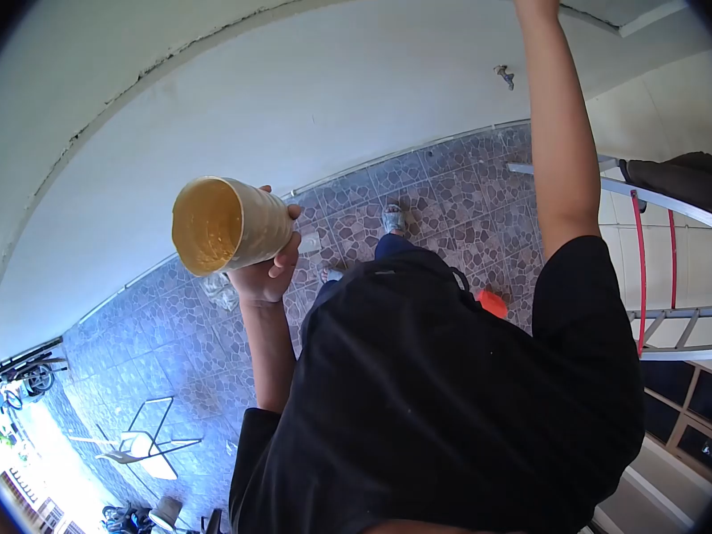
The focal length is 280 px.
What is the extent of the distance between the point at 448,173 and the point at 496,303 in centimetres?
80.1

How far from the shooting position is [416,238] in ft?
4.690

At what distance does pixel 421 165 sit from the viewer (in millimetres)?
1388

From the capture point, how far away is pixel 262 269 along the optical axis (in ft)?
1.082

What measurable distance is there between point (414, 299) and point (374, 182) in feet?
3.856

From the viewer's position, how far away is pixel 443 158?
54.68 inches

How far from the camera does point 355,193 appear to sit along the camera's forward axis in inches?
54.81

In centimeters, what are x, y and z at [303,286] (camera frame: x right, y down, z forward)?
(-28.3, 10.2, 145.1)

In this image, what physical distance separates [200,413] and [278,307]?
1789 millimetres

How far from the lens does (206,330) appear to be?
1452 mm

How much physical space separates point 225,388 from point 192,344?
35.2 cm

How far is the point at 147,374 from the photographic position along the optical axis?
4.829 feet

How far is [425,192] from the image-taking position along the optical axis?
140.0 cm

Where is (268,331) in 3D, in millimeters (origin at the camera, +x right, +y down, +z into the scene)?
(-123, 90, 364)

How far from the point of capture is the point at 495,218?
1.421 metres

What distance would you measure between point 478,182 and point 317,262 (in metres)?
1.015

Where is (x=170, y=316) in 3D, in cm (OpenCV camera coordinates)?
(-118.4, 31.3, 143.4)
